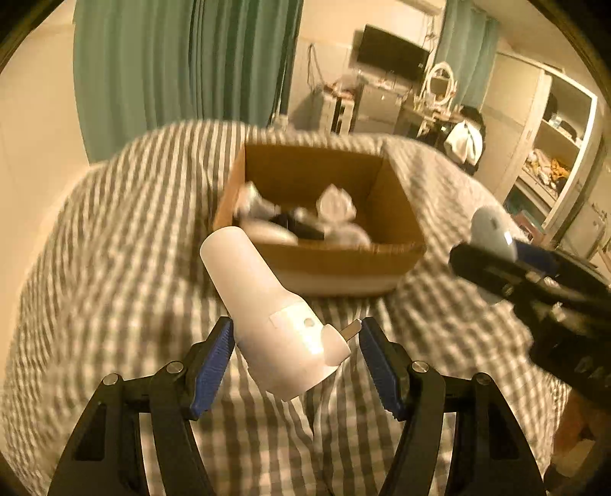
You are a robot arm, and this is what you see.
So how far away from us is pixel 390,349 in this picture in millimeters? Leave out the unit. 84
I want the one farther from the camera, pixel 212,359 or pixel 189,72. pixel 189,72
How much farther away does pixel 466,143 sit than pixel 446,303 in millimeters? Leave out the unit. 799
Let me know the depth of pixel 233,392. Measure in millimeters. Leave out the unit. 160
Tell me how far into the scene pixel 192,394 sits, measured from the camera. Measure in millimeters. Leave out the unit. 61
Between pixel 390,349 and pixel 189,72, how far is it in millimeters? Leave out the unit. 2304
